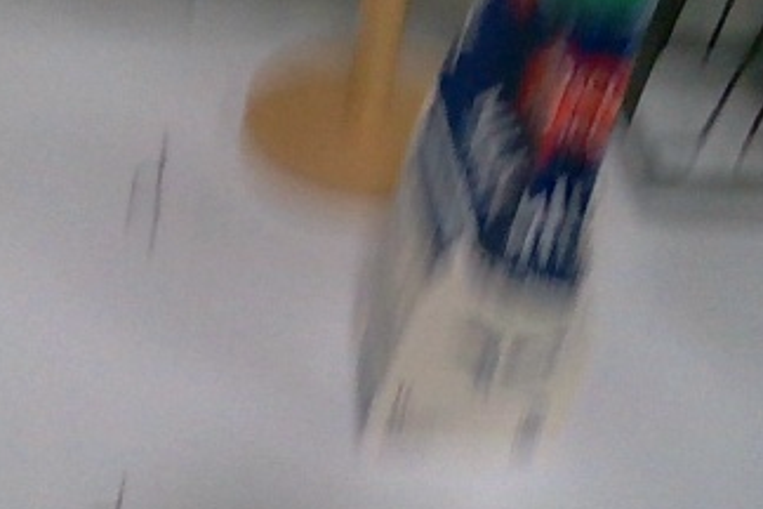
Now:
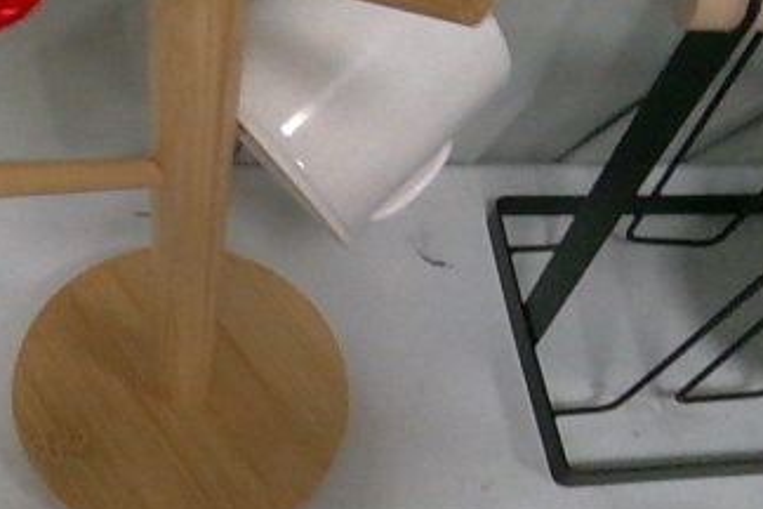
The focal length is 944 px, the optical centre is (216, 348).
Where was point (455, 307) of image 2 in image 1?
hidden
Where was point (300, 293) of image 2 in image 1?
hidden
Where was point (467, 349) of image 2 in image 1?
hidden
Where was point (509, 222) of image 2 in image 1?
hidden
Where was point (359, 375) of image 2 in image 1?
hidden
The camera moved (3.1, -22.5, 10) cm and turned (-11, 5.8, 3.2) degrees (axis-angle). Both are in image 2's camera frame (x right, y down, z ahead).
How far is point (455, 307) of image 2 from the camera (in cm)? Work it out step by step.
Match in image 1: hidden, so can't triangulate
Estimated depth ~ 39.2 cm
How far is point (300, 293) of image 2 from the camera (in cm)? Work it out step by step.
Match in image 1: hidden, so can't triangulate
Estimated depth ~ 37.5 cm
